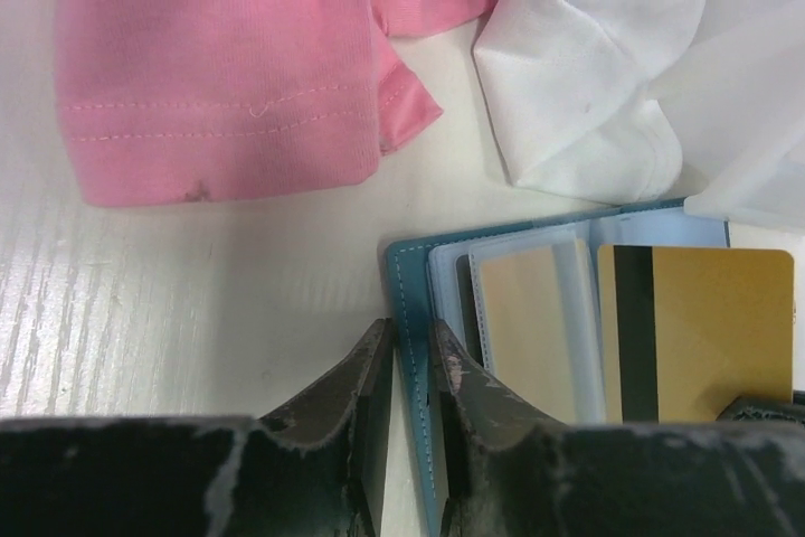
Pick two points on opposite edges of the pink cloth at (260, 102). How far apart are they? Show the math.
Actual size ≈ 9.6 cm
Edges: (58, 102), (434, 102)
Apparent size = 434 - 58 = 376 px
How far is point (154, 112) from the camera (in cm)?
9.9
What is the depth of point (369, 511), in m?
0.094
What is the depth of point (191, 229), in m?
0.128
